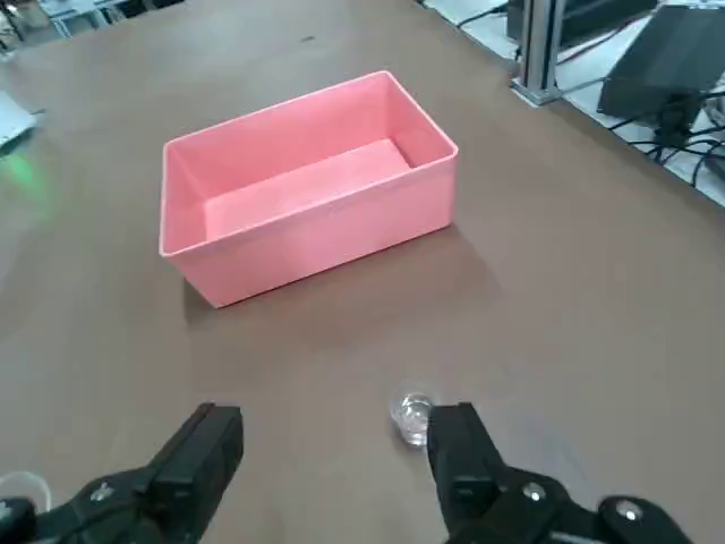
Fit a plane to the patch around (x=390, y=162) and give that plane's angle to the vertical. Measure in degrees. 89°
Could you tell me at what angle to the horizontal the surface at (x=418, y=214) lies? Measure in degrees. 84°
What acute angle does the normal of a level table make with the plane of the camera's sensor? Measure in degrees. 47°
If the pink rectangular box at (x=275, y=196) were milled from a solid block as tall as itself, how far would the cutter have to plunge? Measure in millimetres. 100 mm
